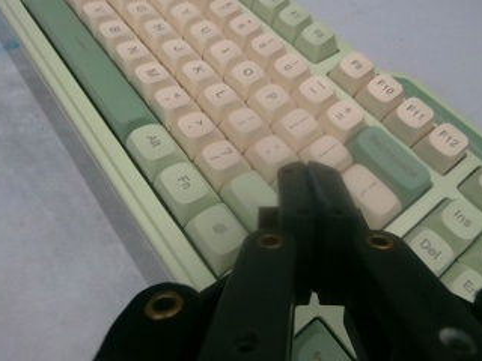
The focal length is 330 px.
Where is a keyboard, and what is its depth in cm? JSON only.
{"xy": [216, 91], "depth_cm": 15.0}
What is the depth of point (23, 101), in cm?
16.8
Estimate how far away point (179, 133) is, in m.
0.137
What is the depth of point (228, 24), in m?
0.174
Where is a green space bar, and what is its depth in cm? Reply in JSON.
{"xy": [124, 110], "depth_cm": 13.9}
